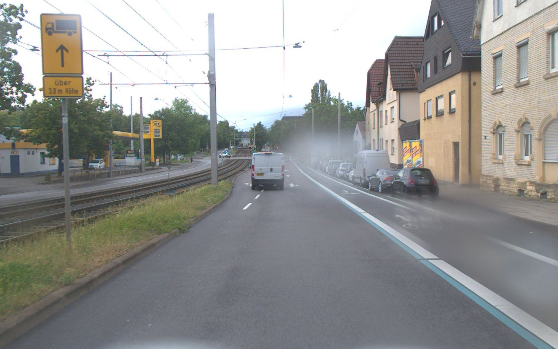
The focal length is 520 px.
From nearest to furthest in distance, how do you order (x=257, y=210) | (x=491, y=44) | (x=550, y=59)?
1. (x=257, y=210)
2. (x=550, y=59)
3. (x=491, y=44)

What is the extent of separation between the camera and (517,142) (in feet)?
76.6

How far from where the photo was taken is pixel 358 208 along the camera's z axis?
1892cm

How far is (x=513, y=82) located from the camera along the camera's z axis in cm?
2365

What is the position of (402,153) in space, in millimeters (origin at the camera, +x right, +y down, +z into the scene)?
(12062, -1952, 50196)

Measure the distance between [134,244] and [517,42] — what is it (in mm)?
20450

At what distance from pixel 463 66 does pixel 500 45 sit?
17.9ft

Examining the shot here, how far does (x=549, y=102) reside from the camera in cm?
2030

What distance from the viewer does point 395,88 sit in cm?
4949

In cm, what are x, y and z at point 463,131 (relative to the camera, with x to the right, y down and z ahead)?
(1114, -246, 3097)

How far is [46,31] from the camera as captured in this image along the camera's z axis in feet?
26.2

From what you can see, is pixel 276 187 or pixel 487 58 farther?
pixel 276 187

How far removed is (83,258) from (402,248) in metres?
5.67

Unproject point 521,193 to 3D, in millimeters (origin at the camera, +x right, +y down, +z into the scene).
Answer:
(10929, 827, 23134)

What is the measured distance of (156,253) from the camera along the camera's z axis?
8.95 meters

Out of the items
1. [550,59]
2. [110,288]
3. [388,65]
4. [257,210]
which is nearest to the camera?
[110,288]

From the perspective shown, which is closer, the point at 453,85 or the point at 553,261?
the point at 553,261

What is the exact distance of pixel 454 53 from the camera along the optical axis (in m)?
31.8

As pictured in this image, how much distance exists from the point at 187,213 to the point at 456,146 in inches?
901

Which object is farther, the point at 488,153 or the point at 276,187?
the point at 276,187

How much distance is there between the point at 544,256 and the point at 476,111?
23.5 m

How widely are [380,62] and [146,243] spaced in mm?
59269

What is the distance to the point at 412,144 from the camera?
1772 inches
